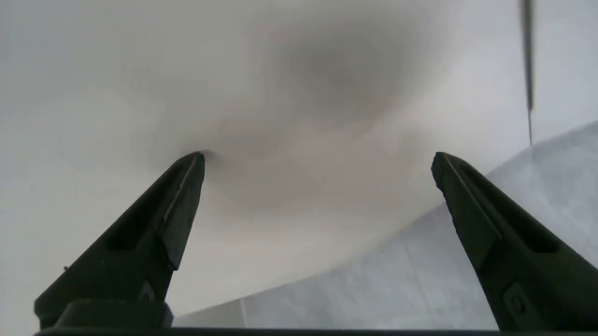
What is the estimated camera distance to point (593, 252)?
18.84 inches
